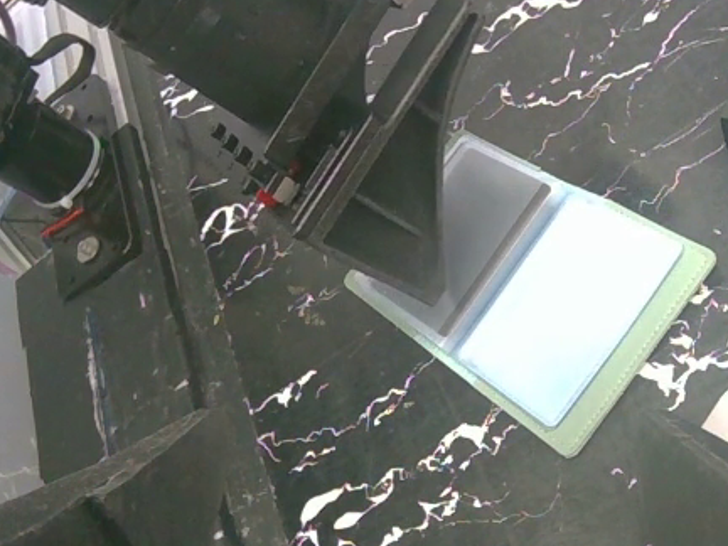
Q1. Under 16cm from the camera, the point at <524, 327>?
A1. no

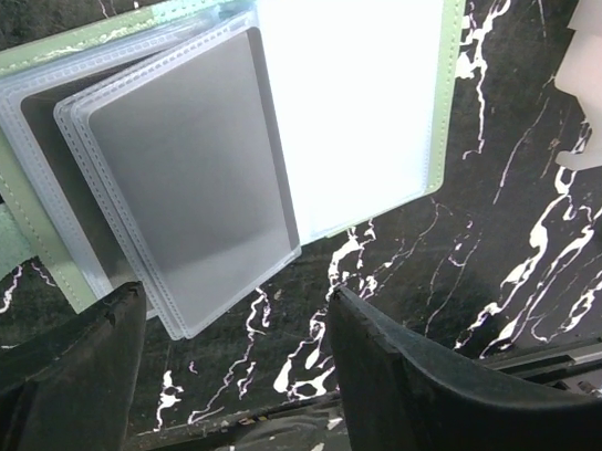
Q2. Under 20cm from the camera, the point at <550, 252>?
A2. no

